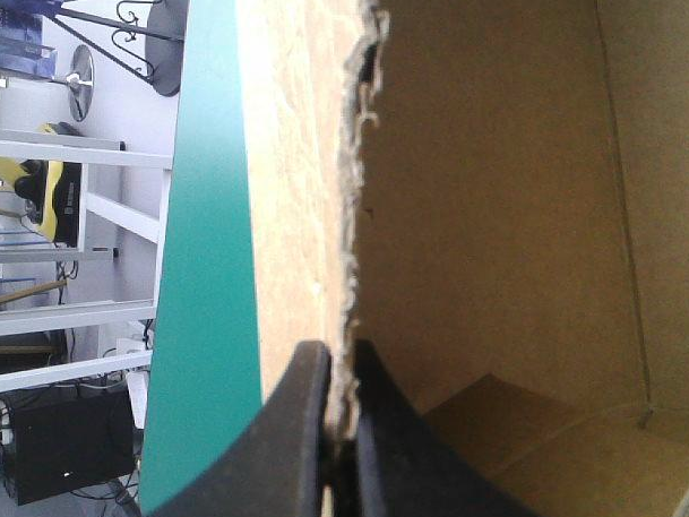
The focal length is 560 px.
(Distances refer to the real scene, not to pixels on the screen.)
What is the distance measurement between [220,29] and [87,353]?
273.0 cm

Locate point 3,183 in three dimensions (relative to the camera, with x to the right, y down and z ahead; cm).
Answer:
(-169.1, -37.3, 277.0)

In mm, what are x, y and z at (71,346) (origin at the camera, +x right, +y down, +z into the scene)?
(-1459, 471, 3020)

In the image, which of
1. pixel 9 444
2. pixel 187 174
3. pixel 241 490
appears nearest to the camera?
pixel 241 490

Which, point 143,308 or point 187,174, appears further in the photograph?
point 143,308

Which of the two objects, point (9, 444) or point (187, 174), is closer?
point (187, 174)

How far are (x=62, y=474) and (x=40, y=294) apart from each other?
1.076 m

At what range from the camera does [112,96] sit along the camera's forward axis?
8.704ft

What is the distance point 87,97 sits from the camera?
9.470 ft

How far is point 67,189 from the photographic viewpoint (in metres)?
2.527

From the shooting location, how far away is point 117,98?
261.8 cm

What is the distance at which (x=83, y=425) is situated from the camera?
2.268 meters

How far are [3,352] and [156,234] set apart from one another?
1.609 m

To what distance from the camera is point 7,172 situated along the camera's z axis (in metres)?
2.643

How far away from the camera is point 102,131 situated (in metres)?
2.774

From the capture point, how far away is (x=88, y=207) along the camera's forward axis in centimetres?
255.5

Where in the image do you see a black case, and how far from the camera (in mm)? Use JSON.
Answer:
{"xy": [63, 444], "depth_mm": 2236}

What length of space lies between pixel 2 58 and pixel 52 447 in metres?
1.891
